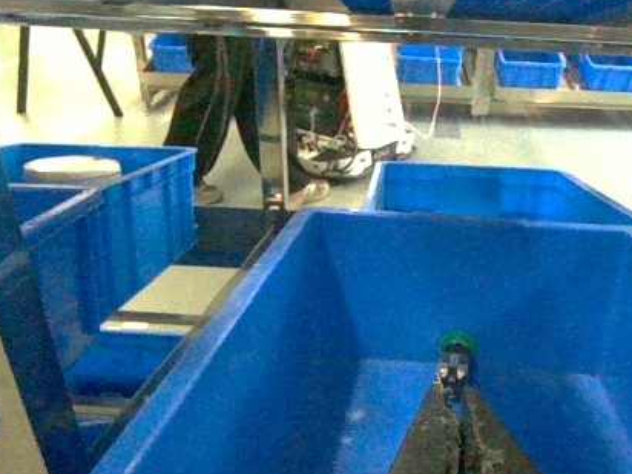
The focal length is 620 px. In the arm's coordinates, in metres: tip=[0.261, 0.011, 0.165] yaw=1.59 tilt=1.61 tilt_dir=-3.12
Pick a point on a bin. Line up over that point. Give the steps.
Bin: at (198, 396)
Going straight down, the gripper lands: below the picture
Gap right in the picture ≈ -0.107 m
Gap up in the picture ≈ 0.168 m
Picture right, in the arm's axes = (cos(yaw), sin(yaw)) = (cos(1.59), sin(1.59)) = (-0.019, 1.000)
Picture up, in the arm's axes = (-sin(yaw), cos(yaw)) = (-1.000, -0.019)
Move = gap right × picture right + gap up × picture up = -0.107 × (-0.019, 1.000) + 0.168 × (-1.000, -0.019) = (-0.166, -0.110) m
Goal = tip + move = (0.261, 0.011) + (-0.166, -0.110) = (0.095, -0.099) m
Length of the move = √((-0.166)² + (-0.110)²) = 0.199 m
Lined up before moving (within 0.02 m)? 0.199 ≥ 0.02, so no
